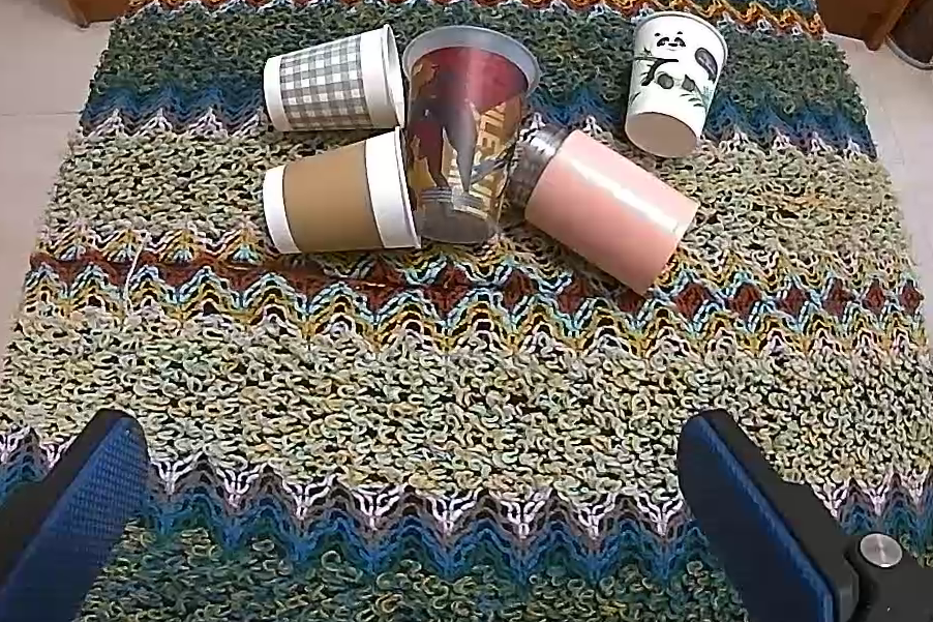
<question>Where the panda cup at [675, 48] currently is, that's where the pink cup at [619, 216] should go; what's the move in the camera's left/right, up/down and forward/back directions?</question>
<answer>Right: 6.5 centimeters; up: 11.6 centimeters; forward: 5.2 centimeters</answer>
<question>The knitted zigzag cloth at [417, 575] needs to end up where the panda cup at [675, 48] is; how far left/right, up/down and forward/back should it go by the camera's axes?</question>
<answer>Right: 17.7 centimeters; up: 30.8 centimeters; forward: 8.7 centimeters</answer>
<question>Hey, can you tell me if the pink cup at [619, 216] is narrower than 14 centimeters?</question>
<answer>Yes</answer>
